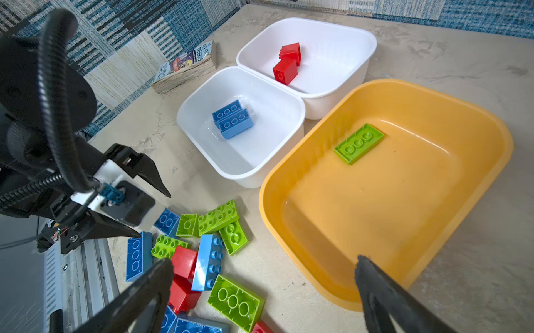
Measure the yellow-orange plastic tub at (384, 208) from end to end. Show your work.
Actual span: about 24.3 cm
Edge pixels: (303, 273), (448, 96)
Apparent span = sqrt((448 - 303)^2 + (273 - 96)^2) = 229 px
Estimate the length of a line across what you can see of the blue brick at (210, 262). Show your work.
Actual span: about 3.3 cm
Edge pixels: (196, 260), (221, 265)
Apparent span = sqrt((221 - 196)^2 + (265 - 260)^2) = 25 px
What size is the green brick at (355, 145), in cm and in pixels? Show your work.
Actual span: about 6.6 cm
Edge pixels: (341, 157), (377, 129)
Apparent span = sqrt((377 - 341)^2 + (157 - 129)^2) = 46 px
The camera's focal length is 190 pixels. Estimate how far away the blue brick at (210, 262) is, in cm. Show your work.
Distance = focal length * actual span / apparent span = 190 * 3.3 / 25 = 25.1 cm
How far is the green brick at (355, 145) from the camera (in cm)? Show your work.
Distance = focal length * actual span / apparent span = 190 * 6.6 / 46 = 27.3 cm
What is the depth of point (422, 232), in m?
0.212
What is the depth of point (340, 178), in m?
0.271
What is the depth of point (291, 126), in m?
0.343
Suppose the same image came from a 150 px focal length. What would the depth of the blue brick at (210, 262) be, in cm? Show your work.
Distance = focal length * actual span / apparent span = 150 * 3.3 / 25 = 19.8 cm
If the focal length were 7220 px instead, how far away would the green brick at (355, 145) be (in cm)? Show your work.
Distance = focal length * actual span / apparent span = 7220 * 6.6 / 46 = 1035.9 cm
